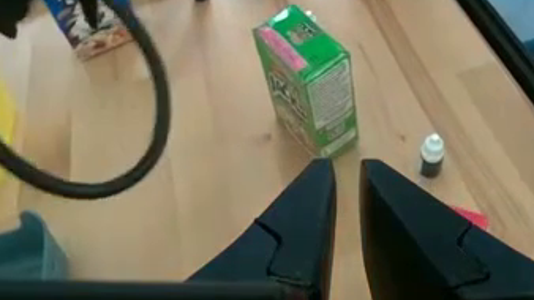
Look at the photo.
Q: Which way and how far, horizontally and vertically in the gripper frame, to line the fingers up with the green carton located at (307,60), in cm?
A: left by 0.3; down by 4.7
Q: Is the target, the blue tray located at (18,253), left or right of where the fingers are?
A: left
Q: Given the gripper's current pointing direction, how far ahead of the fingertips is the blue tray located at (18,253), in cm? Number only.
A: 24.1
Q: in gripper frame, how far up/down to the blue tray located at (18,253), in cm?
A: down by 20.5
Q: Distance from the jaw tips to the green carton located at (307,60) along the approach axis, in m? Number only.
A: 0.249
